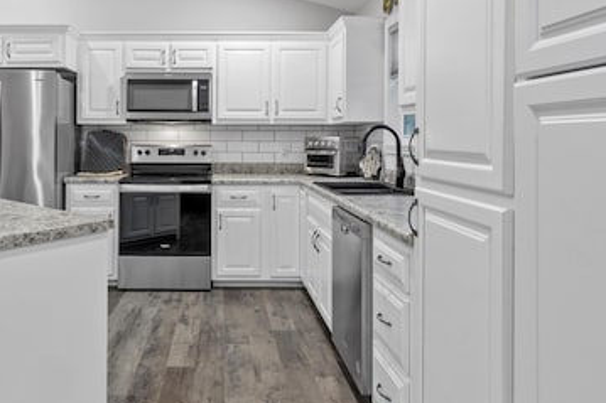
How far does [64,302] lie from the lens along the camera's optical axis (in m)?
1.59

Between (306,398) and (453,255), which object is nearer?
(453,255)

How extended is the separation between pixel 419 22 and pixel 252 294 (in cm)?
272

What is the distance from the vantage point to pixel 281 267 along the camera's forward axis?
155 inches

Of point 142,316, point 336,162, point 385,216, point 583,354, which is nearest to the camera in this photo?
point 583,354

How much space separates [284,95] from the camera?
4.03 metres

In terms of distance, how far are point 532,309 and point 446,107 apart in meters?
0.61

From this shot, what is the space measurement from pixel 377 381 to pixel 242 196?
2.00 m

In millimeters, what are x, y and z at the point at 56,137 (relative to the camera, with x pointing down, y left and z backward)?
(-507, 1989, -3443)

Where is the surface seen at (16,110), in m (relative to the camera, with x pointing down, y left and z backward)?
(-0.71, 2.26, -3.28)

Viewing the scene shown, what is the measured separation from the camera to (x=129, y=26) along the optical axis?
157 inches

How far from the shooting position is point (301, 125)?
169 inches

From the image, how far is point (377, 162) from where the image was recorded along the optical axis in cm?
366

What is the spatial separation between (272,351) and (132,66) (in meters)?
2.55

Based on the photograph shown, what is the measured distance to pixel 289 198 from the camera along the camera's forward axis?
389cm

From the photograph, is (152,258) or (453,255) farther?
(152,258)

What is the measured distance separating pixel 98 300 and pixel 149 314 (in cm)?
162

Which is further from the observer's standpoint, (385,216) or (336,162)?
(336,162)

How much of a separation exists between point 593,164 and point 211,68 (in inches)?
134

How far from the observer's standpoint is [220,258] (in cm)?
385

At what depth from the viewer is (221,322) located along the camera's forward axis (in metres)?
3.22

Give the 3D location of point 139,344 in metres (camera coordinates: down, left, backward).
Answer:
(0.85, 0.99, -2.78)

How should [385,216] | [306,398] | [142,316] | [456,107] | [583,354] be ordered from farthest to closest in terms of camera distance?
[142,316] > [306,398] > [385,216] > [456,107] > [583,354]
